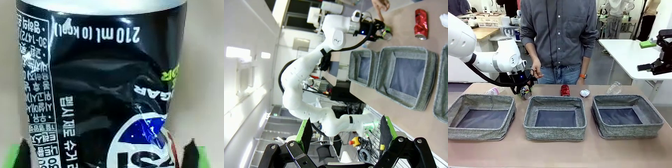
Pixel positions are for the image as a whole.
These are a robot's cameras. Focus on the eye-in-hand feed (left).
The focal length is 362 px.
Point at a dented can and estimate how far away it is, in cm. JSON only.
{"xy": [99, 116], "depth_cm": 10.8}
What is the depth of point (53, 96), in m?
0.107
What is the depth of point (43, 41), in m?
0.101
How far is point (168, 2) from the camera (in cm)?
10.0
